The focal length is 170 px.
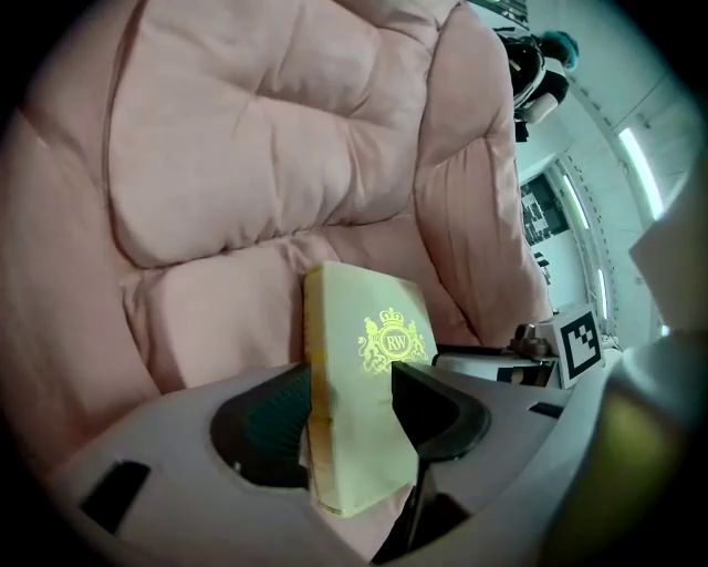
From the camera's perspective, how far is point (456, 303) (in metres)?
0.269

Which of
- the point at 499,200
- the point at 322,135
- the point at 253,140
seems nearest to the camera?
the point at 253,140

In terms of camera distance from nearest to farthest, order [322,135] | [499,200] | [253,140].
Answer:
[253,140], [322,135], [499,200]

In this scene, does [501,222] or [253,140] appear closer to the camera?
[253,140]

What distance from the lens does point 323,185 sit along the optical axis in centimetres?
16.7

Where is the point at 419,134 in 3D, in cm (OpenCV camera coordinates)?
(10.1, -22.6, 19.9)

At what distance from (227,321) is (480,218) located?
0.331 m

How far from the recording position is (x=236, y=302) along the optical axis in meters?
0.117

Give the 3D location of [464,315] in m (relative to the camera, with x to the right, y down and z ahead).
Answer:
(0.196, 0.062, 0.263)

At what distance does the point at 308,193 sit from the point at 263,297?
114 millimetres

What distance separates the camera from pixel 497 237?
0.201 meters

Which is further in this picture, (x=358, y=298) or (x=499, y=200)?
(x=499, y=200)

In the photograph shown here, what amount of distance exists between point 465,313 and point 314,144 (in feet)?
1.089

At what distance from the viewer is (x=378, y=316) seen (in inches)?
5.81

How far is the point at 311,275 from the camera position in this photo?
15.3 centimetres

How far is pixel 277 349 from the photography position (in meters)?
0.125

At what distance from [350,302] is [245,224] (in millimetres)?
117

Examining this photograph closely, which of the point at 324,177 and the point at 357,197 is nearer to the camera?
the point at 324,177

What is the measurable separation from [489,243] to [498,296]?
3.33 inches

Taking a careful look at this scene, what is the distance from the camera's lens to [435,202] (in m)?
0.243

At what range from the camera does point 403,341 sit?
147mm

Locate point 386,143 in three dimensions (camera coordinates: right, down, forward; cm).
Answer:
(4.2, -17.8, 17.8)

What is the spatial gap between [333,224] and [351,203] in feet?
0.129
